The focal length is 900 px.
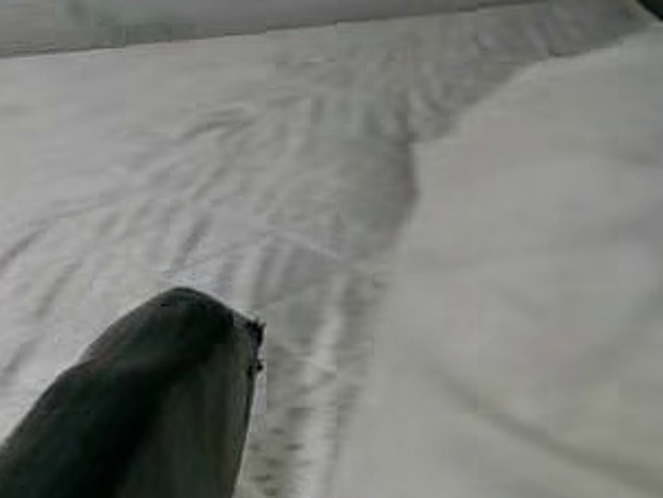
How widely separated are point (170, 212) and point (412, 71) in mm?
389

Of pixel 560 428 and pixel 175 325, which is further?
pixel 560 428

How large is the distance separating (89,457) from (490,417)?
0.187 metres

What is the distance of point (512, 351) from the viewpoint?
261mm

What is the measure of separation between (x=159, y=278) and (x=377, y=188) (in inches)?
7.82

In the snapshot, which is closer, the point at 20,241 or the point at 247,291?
the point at 247,291

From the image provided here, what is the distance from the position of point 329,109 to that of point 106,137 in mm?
232

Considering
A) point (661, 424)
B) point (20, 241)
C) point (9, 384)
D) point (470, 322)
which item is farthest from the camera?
point (20, 241)

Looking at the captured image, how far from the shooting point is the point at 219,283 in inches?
26.00

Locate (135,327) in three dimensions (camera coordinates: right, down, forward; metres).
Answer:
(-0.019, 0.008, 0.092)

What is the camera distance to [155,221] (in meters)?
0.781

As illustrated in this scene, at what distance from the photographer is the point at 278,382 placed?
540 millimetres

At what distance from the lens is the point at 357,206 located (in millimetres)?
745

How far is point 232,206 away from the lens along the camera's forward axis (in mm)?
786

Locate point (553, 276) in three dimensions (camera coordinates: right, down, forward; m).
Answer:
(0.071, 0.009, 0.281)

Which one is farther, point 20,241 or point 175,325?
point 20,241

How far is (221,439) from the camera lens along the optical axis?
0.094m

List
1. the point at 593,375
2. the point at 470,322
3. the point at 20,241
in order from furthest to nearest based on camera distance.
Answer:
the point at 20,241, the point at 470,322, the point at 593,375

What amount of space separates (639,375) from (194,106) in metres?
0.891

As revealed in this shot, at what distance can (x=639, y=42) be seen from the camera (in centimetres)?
49.4

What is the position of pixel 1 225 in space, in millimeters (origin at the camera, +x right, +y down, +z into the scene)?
(-275, -17, 822)

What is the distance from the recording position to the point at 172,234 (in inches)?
29.44
